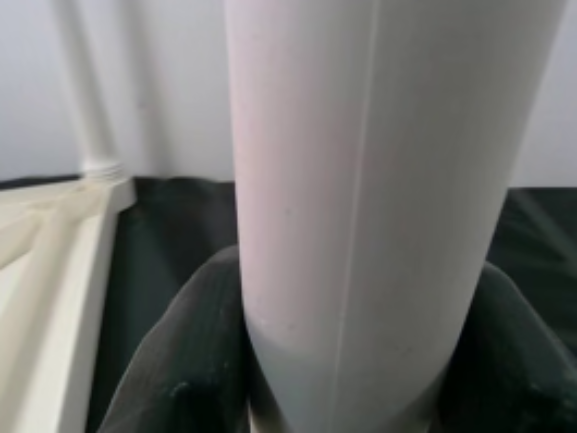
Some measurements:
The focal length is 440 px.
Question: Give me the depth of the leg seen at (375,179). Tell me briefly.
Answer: That's 5.2 centimetres.

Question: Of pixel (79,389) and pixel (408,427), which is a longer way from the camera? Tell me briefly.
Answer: The farther one is pixel (79,389).

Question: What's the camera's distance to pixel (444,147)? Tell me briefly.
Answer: Roughly 5.2 centimetres from the viewpoint.

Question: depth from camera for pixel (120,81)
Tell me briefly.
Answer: 51.0 centimetres, roughly.

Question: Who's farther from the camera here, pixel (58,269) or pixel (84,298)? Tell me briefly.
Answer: Pixel (58,269) lies farther out.

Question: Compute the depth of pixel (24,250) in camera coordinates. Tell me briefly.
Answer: Pixel (24,250) sits about 50.1 centimetres away.

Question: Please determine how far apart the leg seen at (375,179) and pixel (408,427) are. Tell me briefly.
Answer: It's about 4.0 centimetres.

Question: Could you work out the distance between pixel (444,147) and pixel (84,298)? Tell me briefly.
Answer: About 39.5 centimetres.

